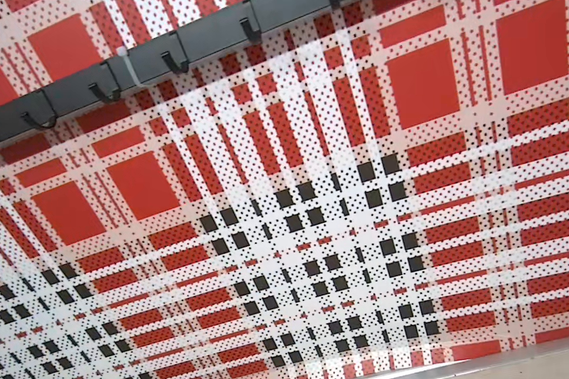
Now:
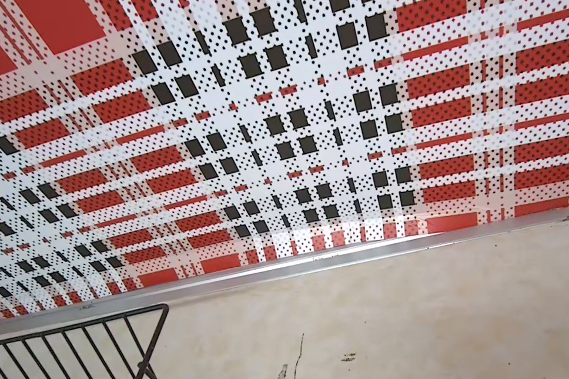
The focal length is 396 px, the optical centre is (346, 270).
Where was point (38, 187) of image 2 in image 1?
[102, 325]
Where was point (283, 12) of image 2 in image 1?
[322, 184]
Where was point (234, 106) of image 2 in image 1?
[278, 254]
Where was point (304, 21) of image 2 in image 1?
[339, 189]
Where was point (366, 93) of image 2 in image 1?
[390, 240]
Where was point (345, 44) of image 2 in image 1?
[372, 204]
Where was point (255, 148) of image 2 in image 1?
[294, 287]
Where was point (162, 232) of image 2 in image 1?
[204, 364]
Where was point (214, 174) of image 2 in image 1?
[257, 310]
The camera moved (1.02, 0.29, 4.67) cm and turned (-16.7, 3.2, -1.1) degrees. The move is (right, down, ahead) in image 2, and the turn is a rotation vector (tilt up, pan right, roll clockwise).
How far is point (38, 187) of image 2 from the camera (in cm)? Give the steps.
Match in image 1: (102, 325)
Lens distortion: small
Without the rotation = (102, 325) rotated by (16.7, -3.2, 1.1) degrees = (69, 203)
Parallax in x = 69 - 38 = 31 px
Pixels from centre = 69 - 346 = -277 px
Depth = (focal length * move right - pixels from centre * move ahead) / parallax = (396 * 1.02 - (-277) * 4.67) / 31 = (403.92 - (-1293.59)) / 31 = 1697.51 / 31 = 54.8 cm
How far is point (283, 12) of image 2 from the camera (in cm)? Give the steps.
Match in image 1: (322, 184)
Lens distortion: small, but non-square pixels can throw off triangulation
Estimated depth ≈ 39.6 cm
